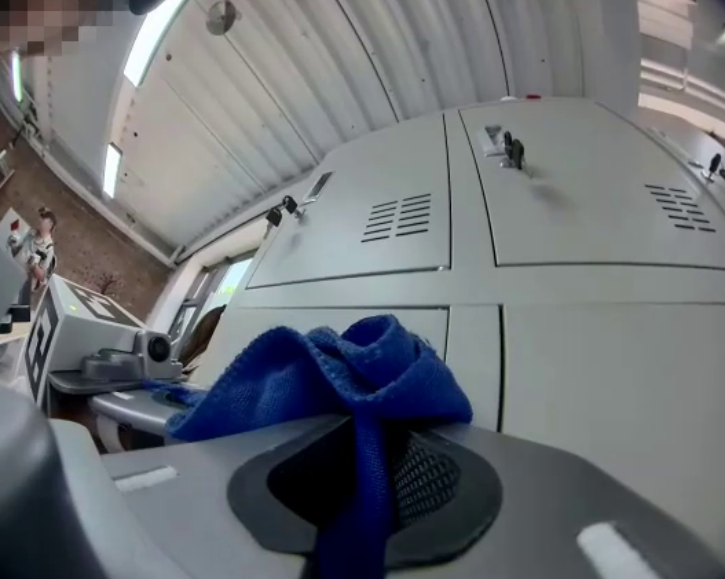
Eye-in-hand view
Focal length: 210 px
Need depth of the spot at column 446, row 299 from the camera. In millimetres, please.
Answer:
126
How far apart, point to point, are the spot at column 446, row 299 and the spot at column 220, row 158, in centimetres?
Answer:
249.6
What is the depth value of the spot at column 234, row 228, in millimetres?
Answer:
2312
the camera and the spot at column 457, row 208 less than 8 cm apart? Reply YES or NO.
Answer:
NO
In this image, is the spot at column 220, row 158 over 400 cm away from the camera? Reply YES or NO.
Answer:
NO
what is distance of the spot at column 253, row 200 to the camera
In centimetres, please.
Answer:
209.9
